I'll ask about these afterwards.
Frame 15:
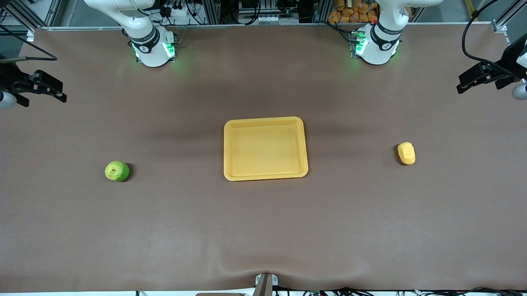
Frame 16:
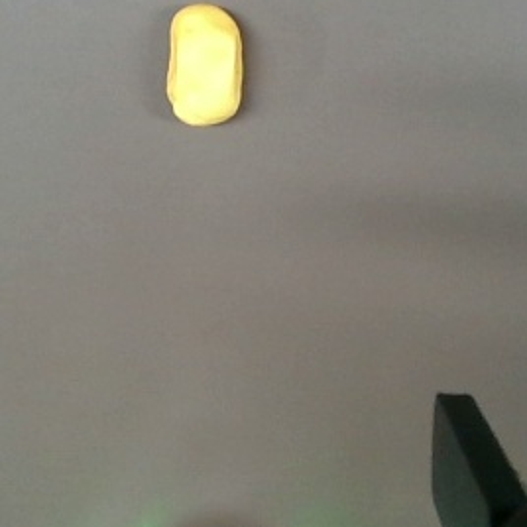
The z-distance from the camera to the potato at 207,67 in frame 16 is 0.568 meters.
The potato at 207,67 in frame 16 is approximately 0.058 meters in width.
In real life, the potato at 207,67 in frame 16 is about 0.092 meters long.
